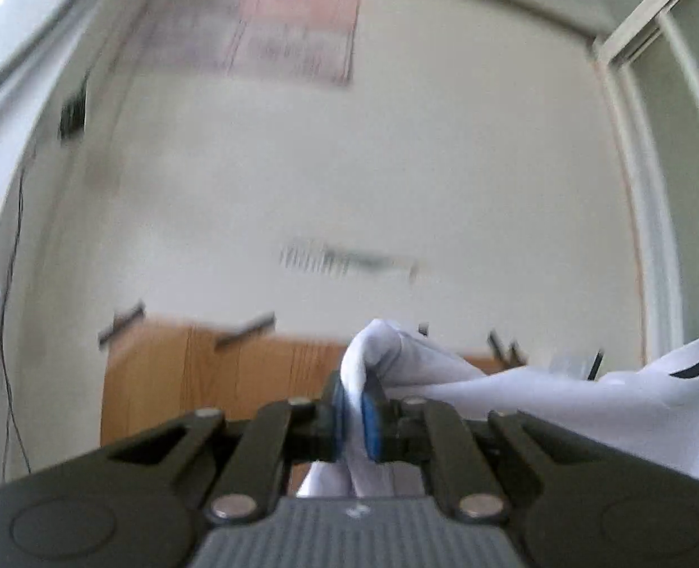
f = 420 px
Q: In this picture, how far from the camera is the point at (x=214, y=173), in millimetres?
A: 793 millimetres.
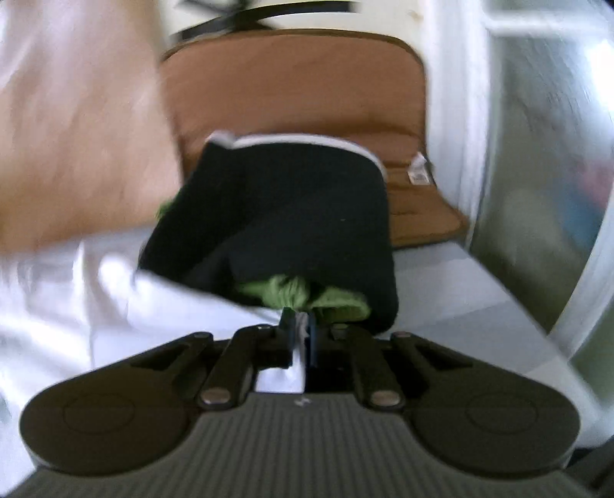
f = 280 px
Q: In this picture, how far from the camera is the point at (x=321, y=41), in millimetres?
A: 262 millimetres.
